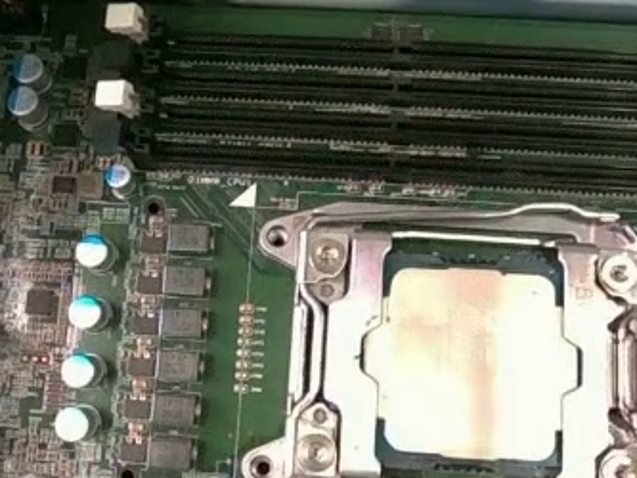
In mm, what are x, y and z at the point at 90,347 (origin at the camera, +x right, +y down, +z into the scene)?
(-57, 27, 186)

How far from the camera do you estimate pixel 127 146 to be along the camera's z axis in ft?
0.598

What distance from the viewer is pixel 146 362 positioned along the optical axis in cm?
18.4

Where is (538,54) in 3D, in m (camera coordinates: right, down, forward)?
(0.056, -0.048, 0.200)

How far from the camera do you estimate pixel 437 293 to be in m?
0.182

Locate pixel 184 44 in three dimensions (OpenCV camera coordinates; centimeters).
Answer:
(-3.5, -5.1, 19.8)

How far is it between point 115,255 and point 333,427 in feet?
0.226

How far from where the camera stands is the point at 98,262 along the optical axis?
0.597 feet

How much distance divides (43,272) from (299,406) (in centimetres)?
7.3

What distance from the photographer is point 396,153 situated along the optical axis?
0.195m

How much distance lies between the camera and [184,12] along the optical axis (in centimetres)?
20.4

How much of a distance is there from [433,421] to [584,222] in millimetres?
62

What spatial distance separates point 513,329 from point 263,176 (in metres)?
0.072

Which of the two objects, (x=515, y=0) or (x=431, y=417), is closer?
(x=431, y=417)

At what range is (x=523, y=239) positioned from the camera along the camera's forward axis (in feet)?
0.614

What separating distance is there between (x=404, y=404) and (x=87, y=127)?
0.107m

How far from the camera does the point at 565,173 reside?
7.63 inches

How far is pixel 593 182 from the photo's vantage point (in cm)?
19.4

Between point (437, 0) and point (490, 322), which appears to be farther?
point (437, 0)

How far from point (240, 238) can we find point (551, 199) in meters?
0.079
